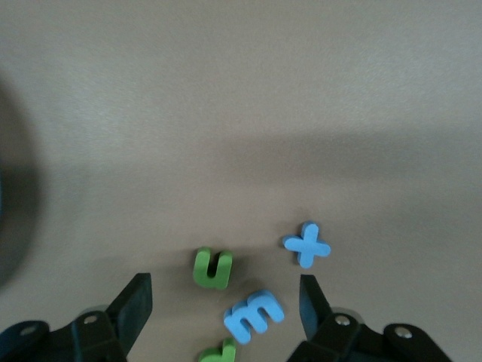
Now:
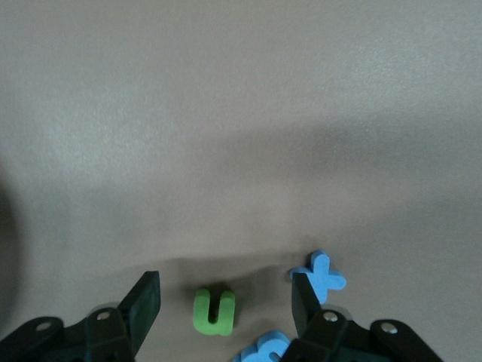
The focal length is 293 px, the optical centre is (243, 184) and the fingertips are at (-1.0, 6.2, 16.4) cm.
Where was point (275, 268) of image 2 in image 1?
[269, 234]
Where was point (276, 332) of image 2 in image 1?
[265, 291]
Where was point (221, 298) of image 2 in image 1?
[220, 256]
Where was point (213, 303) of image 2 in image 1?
[212, 260]
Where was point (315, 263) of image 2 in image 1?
[306, 231]
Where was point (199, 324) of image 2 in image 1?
[198, 278]
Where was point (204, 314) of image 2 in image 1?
[204, 269]
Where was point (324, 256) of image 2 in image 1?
[314, 225]
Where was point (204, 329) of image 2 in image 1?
[202, 283]
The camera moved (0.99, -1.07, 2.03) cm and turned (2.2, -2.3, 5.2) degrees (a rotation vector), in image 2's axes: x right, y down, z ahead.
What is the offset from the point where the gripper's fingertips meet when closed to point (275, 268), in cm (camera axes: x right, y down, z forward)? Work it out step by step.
In image 1: (269, 234)
Lens distortion: small
Corrected for the turn = (269, 234) rotated by (-2.2, 2.3, -5.2) degrees = (286, 243)
Shift in y = 243 - 268 = -25 px
Pixels from centre = 243 - 184 = 59 px
Depth = (focal length * move down - pixels from centre * move ahead) / shift = (293 * (-1.07) - 59 * 2.03) / (-25) = (-313.51 - 119.77) / (-25) = -433.28 / (-25) = 17.3 cm
Right of the camera = (x - centre x) * depth / focal length = (275 - 243) * 17.3 / 293 = 1.9 cm
Down from the camera = (y - centre y) * depth / focal length = (268 - 184) * 17.3 / 293 = 5.0 cm
From the fingertips = (right, down, depth) - fingertips = (1.9, 5.0, 17.3) - (-1.0, 6.2, 16.4) = (2.9, -1.2, 0.9) cm
Between the fingers? maybe
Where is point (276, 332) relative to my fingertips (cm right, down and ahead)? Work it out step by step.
In image 1: (265, 291)
Lens distortion: small
Corrected for the turn = (265, 291) rotated by (-2.2, 2.3, -5.2) degrees = (288, 301)
Shift in y = 301 - 332 = -31 px
Pixels from centre = 301 - 184 = 117 px
Depth = (focal length * move down - pixels from centre * move ahead) / shift = (293 * (-1.07) - 117 * 2.03) / (-31) = (-313.51 - 237.51) / (-31) = -551.02 / (-31) = 17.8 cm
Right of the camera = (x - centre x) * depth / focal length = (276 - 243) * 17.8 / 293 = 2.0 cm
Down from the camera = (y - centre y) * depth / focal length = (332 - 184) * 17.8 / 293 = 9.0 cm
From the fingertips = (right, down, depth) - fingertips = (2.0, 9.0, 17.8) - (-1.0, 6.2, 16.4) = (3.0, 2.8, 1.4) cm
Between the fingers? no
